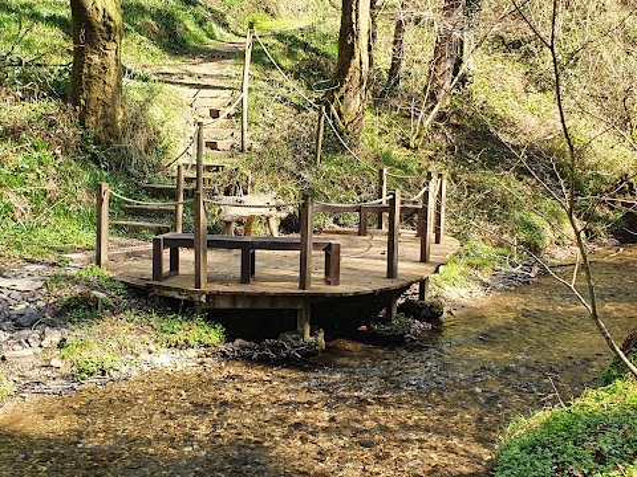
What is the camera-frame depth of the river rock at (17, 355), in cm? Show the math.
Opposite edges: (1, 356), (35, 350)
Actual size across the line of sight ≈ 32.1 cm
Size in pixels = √((35 - 1)² + (356 - 350)²) = 35 px
Focal length ≈ 720 px
Depth = focal length · actual size / size in pixels = 720 · 32.1 / 35 = 660.3 cm
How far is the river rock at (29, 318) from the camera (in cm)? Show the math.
Opposite edges: (18, 326), (36, 309)
Actual size across the line of sight ≈ 24.6 cm
Size in pixels = √((36 - 18)² + (326 - 309)²) = 25 px
Depth = focal length · actual size / size in pixels = 720 · 24.6 / 25 = 708.5 cm
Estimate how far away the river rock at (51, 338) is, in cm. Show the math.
Opposite edges: (42, 337), (62, 337)
Actual size across the line of sight ≈ 19.6 cm
Size in pixels = 62 - 42 = 20 px
Depth = focal length · actual size / size in pixels = 720 · 19.6 / 20 = 705.6 cm
